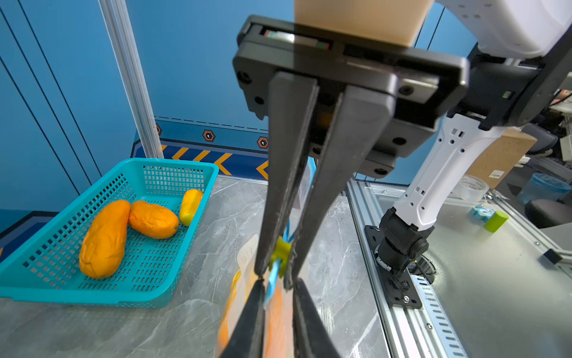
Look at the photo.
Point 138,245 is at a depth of 0.461 meters.
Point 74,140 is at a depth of 0.488 meters.
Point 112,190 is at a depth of 0.493 meters.
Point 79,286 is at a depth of 0.386 meters.
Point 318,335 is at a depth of 0.062 meters.
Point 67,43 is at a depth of 0.448 meters.
